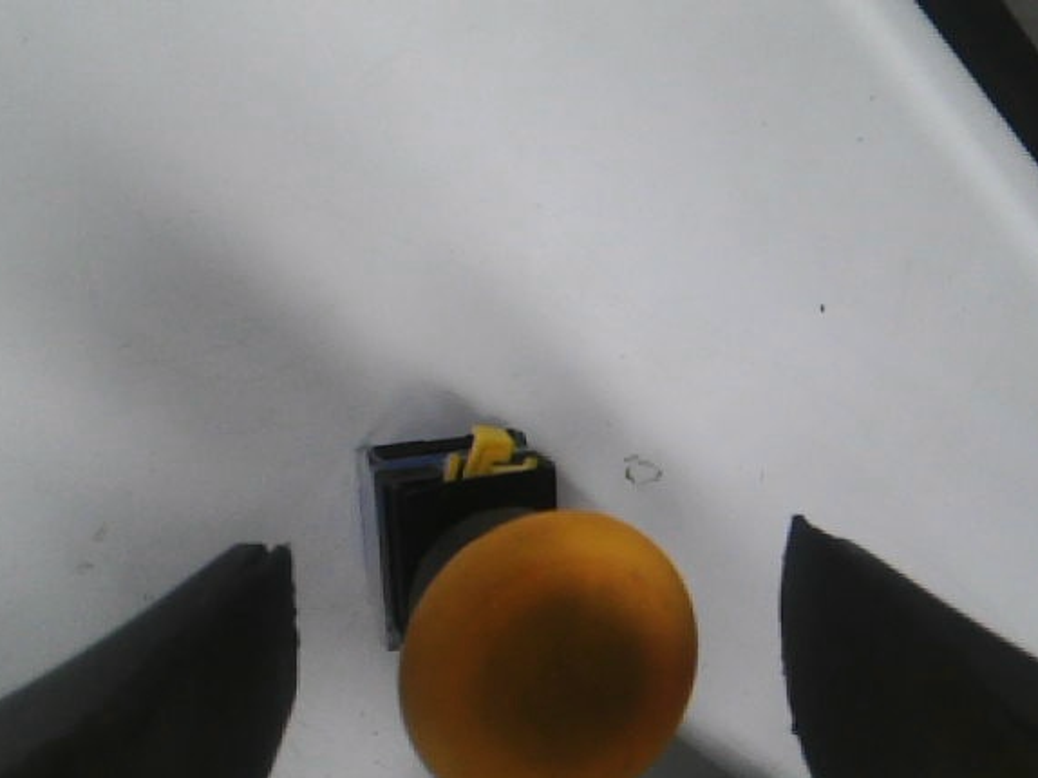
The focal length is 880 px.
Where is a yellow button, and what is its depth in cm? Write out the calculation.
Location: (550, 652)
Edge pixels: (400, 664), (695, 664)
Apparent size = 695 - 400 = 295 px
Actual size ≈ 3.7 cm
Distance from the camera = focal length * actual size / apparent size = 880 * 3.7 / 295 = 11.0 cm
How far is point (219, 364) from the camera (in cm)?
16.0
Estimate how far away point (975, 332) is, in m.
0.216
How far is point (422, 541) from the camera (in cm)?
14.7
